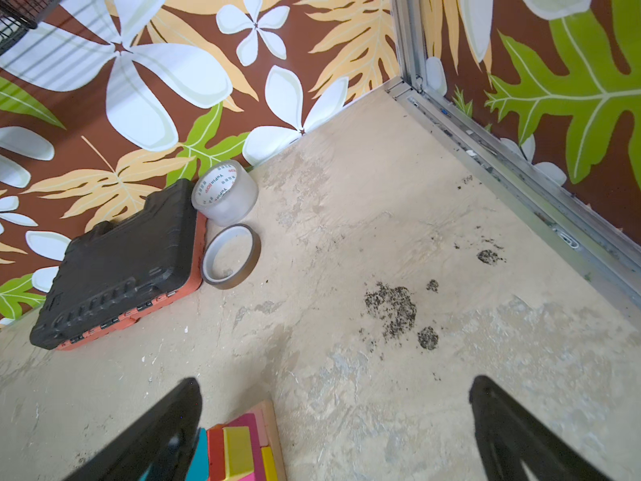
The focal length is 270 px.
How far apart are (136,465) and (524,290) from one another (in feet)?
0.92

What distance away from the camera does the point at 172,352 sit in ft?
1.20

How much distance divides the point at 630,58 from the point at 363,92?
37.2 cm

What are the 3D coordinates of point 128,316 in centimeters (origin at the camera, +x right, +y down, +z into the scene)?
(-27.0, 10.1, 39.7)

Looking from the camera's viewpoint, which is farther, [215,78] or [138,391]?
[215,78]

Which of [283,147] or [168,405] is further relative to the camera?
[283,147]

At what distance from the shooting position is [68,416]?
387 millimetres

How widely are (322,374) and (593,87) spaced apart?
34.2cm

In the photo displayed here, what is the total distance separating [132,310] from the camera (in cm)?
38.7

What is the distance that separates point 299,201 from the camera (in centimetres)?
40.7

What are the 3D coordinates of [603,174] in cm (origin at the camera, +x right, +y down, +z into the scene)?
(27.4, -6.0, 24.8)

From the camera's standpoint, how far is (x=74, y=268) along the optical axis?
0.46 m

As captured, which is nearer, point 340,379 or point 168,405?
point 168,405

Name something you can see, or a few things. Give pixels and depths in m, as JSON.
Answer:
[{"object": "tower", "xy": [240, 450], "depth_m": 0.211}]

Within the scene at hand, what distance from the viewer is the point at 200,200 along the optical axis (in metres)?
0.45

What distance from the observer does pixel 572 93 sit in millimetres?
238

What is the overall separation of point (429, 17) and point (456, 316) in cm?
40.7

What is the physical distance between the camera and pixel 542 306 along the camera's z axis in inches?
8.71
